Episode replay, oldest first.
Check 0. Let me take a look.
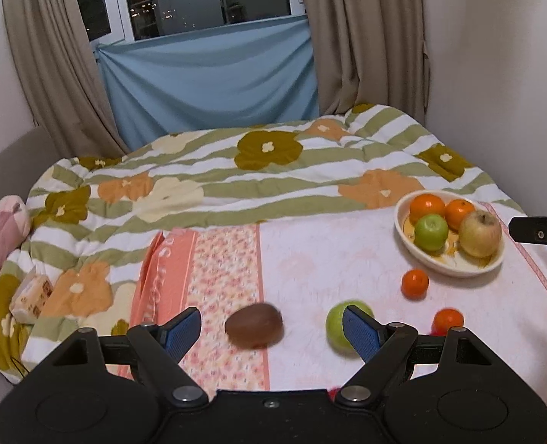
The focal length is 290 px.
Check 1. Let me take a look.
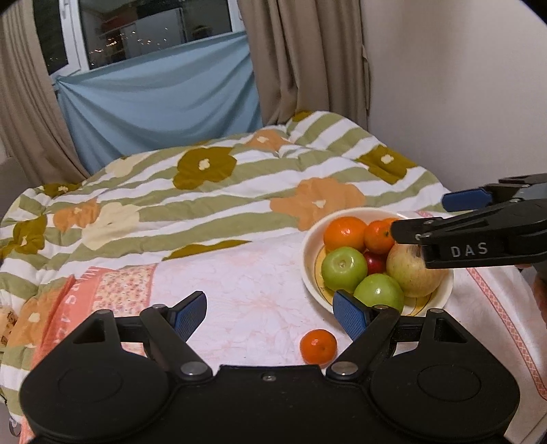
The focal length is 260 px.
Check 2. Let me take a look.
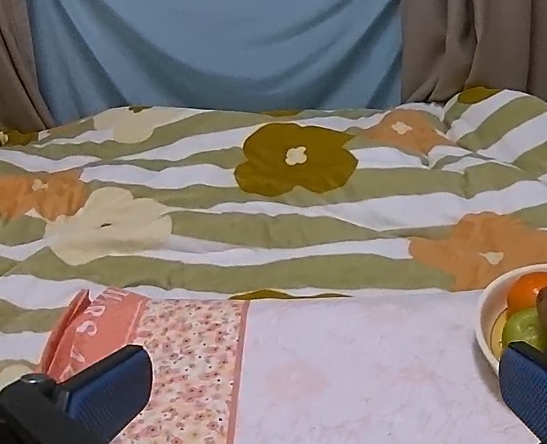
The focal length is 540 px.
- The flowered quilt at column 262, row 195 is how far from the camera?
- Its depth is about 108.0 cm.
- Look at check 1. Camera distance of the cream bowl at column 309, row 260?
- The camera is 32.0 cm from the cream bowl at column 309, row 260.
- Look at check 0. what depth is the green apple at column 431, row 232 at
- Maybe 36.1 cm.
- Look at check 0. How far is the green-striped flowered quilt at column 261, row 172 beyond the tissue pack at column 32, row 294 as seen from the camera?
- The green-striped flowered quilt at column 261, row 172 is farther by 43.9 cm.
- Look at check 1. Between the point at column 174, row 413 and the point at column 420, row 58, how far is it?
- Close to 126.3 cm.
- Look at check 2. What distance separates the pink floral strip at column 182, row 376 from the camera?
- The camera is 46.2 cm from the pink floral strip at column 182, row 376.
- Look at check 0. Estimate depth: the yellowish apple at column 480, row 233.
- The yellowish apple at column 480, row 233 sits about 32.3 cm away.
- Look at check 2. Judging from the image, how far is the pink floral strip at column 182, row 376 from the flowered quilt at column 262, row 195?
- Somewhere around 64.9 cm.
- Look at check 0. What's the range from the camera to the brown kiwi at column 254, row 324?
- Maybe 29.7 cm.
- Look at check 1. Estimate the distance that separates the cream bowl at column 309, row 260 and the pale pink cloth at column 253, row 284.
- Straight line: 7.8 cm.
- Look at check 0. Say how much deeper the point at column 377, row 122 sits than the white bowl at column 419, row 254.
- It's 82.1 cm deeper.
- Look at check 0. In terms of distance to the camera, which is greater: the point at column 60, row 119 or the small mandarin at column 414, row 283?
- That's the point at column 60, row 119.
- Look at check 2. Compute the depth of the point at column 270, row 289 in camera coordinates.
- I'd estimate 85.9 cm.
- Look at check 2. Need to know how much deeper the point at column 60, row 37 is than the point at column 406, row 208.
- 57.5 cm.
